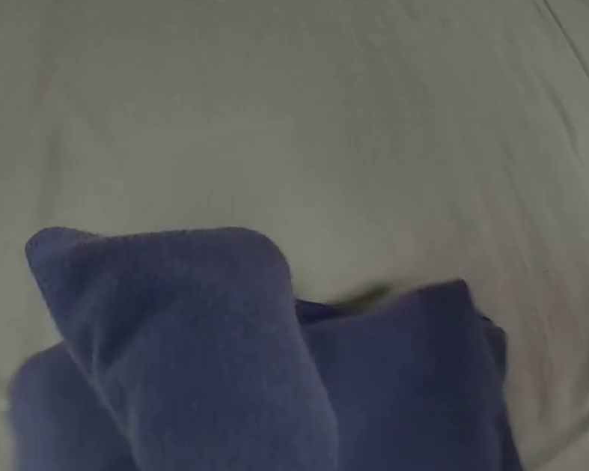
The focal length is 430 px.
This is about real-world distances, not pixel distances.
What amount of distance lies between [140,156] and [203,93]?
0.08 meters

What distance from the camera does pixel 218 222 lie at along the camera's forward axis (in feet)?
0.86

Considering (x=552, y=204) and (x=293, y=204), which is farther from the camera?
(x=552, y=204)

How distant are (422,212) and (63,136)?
0.27m

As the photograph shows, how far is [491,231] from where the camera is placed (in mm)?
298

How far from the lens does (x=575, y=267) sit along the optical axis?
0.30m

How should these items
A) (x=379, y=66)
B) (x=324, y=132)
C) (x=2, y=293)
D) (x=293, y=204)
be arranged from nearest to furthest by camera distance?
(x=2, y=293) → (x=293, y=204) → (x=324, y=132) → (x=379, y=66)

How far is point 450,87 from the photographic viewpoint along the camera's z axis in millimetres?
374

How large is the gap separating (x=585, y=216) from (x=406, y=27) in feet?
0.85

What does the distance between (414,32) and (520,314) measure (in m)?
0.30

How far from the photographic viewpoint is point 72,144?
0.28m

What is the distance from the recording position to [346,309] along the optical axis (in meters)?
0.25

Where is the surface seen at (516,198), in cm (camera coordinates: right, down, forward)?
(18.1, -3.3, 32.0)

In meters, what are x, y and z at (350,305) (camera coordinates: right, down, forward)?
(0.034, 0.041, 0.249)

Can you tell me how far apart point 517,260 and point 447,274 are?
0.217 ft

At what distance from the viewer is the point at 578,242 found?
0.31 m

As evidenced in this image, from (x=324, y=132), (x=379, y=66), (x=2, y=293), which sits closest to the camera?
(x=2, y=293)

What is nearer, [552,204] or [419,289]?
[419,289]

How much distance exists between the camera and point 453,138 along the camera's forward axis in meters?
0.34

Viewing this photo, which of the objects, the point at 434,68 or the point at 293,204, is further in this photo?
the point at 434,68

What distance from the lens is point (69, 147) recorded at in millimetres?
273

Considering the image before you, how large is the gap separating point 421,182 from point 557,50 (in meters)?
0.37

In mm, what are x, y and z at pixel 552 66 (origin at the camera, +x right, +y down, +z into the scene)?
(322, -211, 444)
